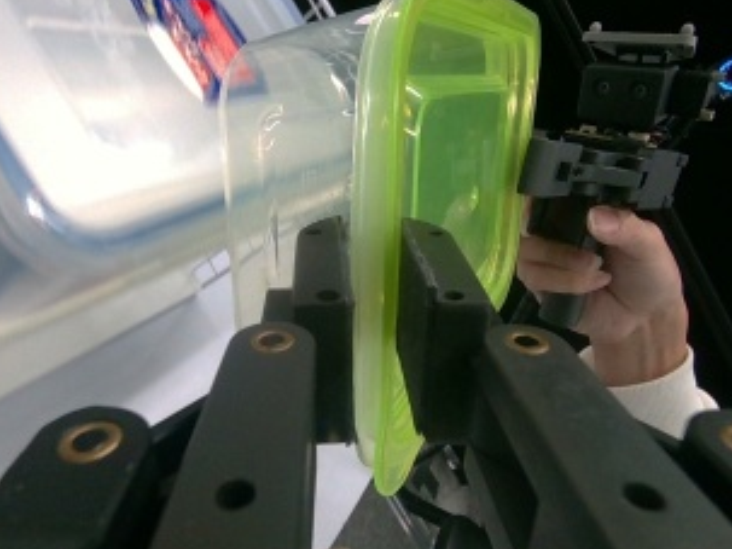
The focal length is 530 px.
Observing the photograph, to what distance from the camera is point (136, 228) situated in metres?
0.129

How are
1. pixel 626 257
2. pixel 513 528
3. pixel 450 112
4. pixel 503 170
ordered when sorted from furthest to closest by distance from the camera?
pixel 626 257 → pixel 503 170 → pixel 450 112 → pixel 513 528

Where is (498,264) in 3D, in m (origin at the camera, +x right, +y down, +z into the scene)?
(0.055, -0.004, 0.222)

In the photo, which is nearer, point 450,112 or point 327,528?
point 450,112

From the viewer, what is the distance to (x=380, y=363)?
4.05 inches

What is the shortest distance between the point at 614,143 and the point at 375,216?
0.766 feet

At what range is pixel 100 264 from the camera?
12.1 centimetres

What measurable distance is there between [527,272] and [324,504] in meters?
0.319

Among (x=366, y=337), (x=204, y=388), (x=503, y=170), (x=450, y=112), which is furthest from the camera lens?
(x=204, y=388)

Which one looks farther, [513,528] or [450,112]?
[450,112]

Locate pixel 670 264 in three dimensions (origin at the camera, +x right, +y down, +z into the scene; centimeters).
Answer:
(17.1, -0.5, 30.4)

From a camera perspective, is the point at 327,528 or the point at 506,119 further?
the point at 327,528

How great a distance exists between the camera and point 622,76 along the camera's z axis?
289 mm

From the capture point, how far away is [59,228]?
0.114m

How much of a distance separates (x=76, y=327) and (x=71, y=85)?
0.287 m

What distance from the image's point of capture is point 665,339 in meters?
0.334

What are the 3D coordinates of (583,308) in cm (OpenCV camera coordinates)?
(13.2, 2.1, 32.7)

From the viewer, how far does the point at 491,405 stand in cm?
8.1

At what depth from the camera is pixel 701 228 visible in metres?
1.109

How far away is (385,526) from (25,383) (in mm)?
1426

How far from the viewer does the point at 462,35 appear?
0.571 feet

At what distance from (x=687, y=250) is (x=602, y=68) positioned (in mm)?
987

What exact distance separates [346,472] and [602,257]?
362 mm
